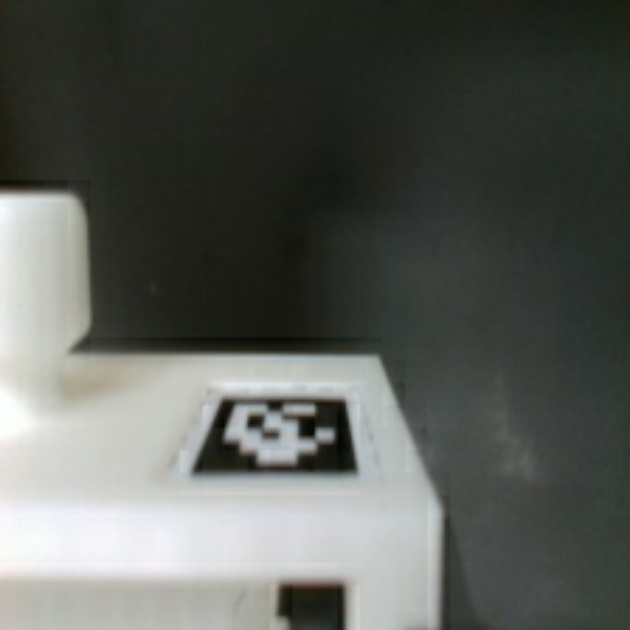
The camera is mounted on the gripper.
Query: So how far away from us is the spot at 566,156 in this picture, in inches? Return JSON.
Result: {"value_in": 4.3}
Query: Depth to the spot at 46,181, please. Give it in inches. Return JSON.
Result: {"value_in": 4.6}
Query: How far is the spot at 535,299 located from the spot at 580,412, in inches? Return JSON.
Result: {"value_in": 1.0}
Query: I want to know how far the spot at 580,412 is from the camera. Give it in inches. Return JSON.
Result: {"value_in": 4.9}
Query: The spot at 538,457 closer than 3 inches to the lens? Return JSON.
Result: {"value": false}
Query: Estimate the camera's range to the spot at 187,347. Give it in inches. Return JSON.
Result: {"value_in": 4.9}
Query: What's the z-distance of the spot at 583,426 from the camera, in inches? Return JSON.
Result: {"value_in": 4.9}
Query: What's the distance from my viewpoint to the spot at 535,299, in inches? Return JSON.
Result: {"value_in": 4.6}
